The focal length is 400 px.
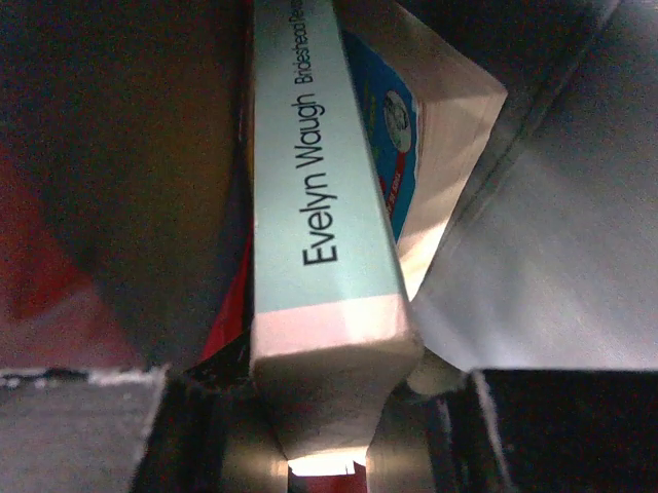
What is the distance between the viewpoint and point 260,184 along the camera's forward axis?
0.086m

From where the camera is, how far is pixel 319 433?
3.67 inches

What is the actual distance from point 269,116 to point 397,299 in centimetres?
5.8

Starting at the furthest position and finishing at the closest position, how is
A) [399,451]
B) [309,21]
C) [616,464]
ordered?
[309,21] → [399,451] → [616,464]

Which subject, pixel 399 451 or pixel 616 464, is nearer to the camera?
pixel 616 464

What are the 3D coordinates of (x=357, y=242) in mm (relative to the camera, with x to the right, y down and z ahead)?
(5, -2, 76)

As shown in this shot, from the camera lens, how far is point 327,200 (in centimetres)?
8.2

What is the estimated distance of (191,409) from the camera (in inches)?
1.57

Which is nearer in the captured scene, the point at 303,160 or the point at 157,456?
the point at 157,456

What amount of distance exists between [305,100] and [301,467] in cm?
10.2

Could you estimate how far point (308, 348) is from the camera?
0.215 ft

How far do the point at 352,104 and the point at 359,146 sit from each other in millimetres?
16

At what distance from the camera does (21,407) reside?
0.109 ft

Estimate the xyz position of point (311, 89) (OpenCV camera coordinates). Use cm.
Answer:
(-0.6, -4.2, 10.5)

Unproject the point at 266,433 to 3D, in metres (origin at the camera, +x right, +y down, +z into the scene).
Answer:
(-0.013, 0.035, 0.077)

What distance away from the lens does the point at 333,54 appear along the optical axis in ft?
0.371

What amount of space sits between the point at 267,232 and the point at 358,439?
0.057 metres

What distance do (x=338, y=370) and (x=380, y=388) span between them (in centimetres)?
1.3

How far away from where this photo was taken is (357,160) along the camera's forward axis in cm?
8.9

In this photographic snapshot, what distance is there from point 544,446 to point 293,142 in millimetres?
78

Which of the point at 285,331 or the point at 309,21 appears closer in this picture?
the point at 285,331

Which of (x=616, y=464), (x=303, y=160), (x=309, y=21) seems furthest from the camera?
(x=309, y=21)

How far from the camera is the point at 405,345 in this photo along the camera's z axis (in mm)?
66
